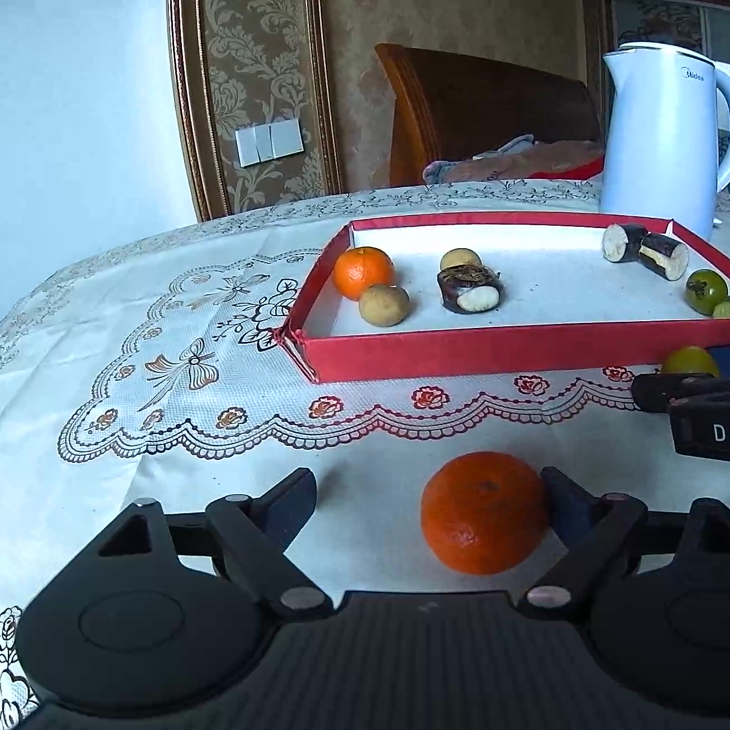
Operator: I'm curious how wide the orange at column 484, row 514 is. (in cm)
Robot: 4.0 cm
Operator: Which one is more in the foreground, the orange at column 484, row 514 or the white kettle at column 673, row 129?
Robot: the orange
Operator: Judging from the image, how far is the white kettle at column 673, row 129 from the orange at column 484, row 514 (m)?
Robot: 0.453 m
